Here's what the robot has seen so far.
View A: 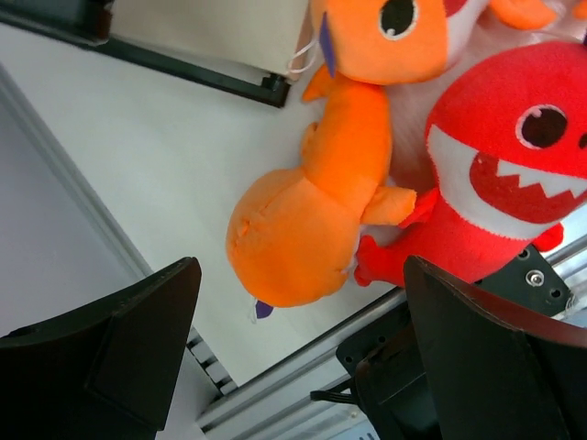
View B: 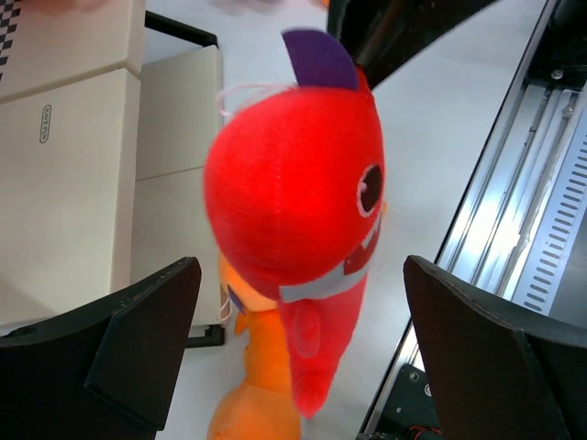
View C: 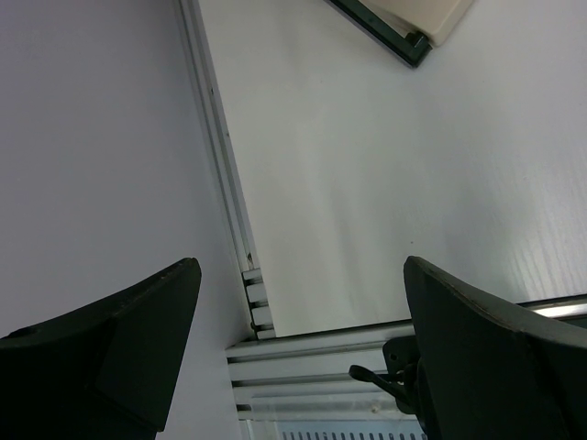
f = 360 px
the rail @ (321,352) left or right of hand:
right
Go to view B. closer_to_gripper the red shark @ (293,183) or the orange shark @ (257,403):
red shark
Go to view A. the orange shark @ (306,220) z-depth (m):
0.250
